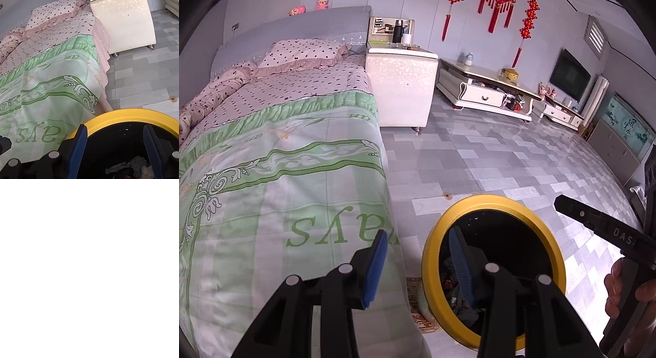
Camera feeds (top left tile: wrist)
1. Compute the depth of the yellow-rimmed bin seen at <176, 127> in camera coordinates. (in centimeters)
Around 20.4 centimeters.
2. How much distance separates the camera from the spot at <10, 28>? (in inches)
Around 78.1 inches.
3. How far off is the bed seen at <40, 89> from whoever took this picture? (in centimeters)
Around 50.9 centimeters.
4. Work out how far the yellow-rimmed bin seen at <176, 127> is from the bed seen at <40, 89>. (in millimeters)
Around 454 millimeters.
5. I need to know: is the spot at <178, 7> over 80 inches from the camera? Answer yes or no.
No.
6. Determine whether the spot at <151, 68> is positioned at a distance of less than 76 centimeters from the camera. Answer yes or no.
No.
